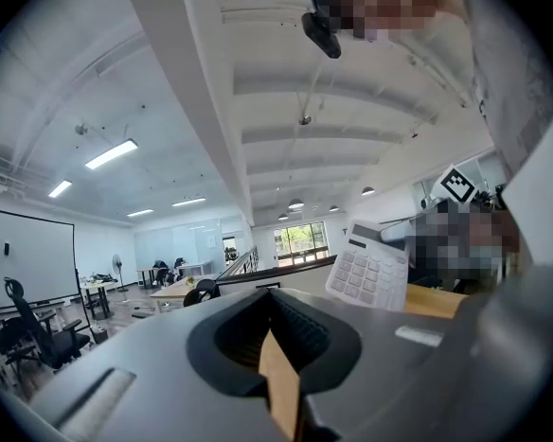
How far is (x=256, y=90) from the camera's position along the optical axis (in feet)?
6.28

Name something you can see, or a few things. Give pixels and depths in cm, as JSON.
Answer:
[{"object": "calculator", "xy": [368, 274], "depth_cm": 19.5}]

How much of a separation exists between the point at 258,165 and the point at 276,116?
83.35 inches

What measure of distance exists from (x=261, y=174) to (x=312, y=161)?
1.94 meters

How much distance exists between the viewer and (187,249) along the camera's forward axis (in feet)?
15.72

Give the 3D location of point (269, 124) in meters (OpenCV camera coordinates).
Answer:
(-0.160, -2.386, 3.138)

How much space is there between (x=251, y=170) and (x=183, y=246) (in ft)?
12.54

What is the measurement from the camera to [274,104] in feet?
8.30

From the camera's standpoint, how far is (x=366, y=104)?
2674 mm

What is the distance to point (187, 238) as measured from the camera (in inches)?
191.69

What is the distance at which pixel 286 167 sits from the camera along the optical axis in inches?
196.35

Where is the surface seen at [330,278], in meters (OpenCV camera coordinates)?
(0.084, 0.088, 0.203)

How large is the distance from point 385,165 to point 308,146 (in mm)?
3845

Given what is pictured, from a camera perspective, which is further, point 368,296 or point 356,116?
point 356,116

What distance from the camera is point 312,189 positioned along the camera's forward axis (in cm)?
666.4

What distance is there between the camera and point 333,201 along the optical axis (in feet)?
22.92

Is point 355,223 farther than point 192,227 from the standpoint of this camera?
No

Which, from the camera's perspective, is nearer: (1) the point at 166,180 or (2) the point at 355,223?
(2) the point at 355,223
